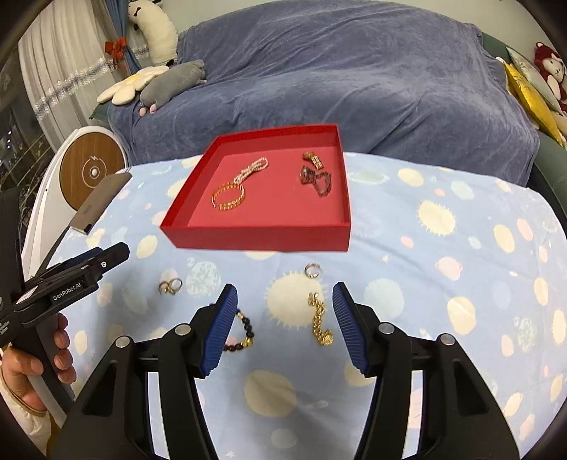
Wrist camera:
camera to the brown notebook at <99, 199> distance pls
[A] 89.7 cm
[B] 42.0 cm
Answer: [B] 42.0 cm
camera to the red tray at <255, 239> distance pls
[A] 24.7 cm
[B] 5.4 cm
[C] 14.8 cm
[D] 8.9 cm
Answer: [A] 24.7 cm
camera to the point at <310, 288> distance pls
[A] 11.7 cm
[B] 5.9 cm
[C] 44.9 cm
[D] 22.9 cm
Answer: [D] 22.9 cm
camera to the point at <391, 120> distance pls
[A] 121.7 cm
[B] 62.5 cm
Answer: [B] 62.5 cm
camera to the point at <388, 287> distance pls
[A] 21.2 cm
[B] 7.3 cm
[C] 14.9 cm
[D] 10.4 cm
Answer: [A] 21.2 cm
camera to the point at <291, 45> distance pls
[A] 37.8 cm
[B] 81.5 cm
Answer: [B] 81.5 cm
